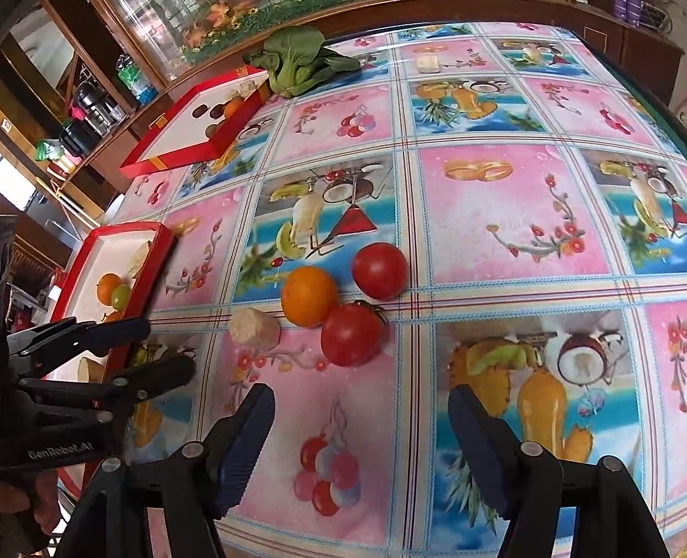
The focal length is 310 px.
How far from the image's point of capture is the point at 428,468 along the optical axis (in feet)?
0.417

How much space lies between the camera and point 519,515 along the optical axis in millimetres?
43

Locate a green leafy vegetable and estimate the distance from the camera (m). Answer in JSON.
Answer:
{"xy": [298, 61], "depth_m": 0.326}

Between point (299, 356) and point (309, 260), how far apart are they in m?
0.069

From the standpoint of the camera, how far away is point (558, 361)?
0.430 ft

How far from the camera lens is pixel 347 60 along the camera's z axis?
0.328 meters

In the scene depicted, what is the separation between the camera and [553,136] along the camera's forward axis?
20.6cm

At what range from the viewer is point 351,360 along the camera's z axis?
0.154 meters

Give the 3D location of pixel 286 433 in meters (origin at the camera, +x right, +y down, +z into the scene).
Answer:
(-0.034, 0.089, 0.160)

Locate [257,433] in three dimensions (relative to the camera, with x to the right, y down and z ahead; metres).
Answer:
(-0.030, 0.052, 0.092)

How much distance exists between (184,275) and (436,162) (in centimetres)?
24.0

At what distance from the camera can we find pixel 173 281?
261 mm

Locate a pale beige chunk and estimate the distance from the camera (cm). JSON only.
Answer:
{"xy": [254, 329], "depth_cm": 17.0}

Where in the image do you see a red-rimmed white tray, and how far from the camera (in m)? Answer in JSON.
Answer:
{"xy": [153, 265], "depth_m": 0.256}

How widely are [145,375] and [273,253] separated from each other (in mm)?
134

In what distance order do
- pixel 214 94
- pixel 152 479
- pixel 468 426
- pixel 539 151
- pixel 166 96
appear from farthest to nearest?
pixel 166 96 > pixel 214 94 > pixel 539 151 > pixel 468 426 > pixel 152 479

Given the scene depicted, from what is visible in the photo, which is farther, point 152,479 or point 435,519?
point 435,519

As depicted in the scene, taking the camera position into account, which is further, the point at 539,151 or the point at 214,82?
the point at 214,82

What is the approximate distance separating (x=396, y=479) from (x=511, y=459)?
0.088 m

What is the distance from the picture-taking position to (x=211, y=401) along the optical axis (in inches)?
7.31
